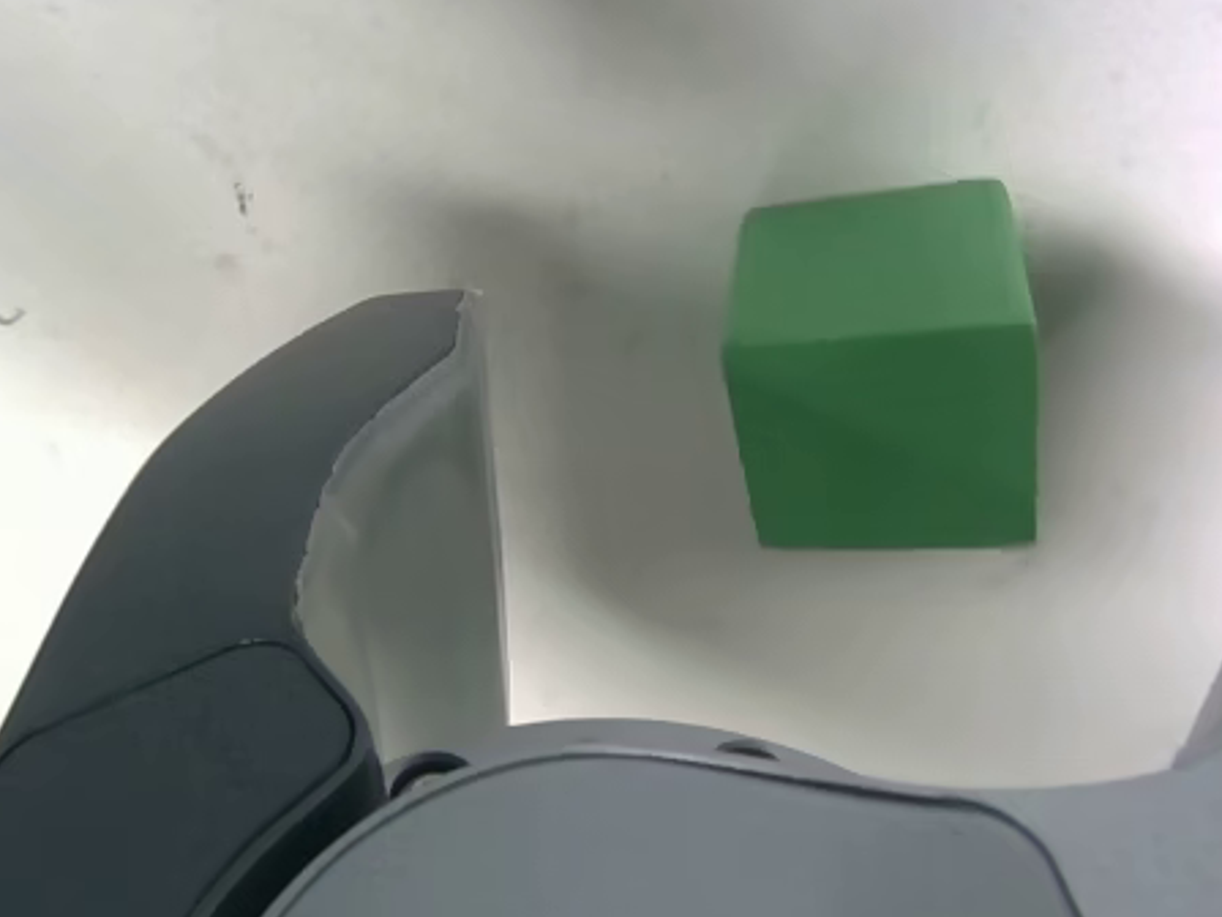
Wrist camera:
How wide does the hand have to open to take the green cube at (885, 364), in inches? About 1.5 in.
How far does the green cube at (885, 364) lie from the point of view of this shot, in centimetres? The camera is 14.0 cm from the green cube at (885, 364).
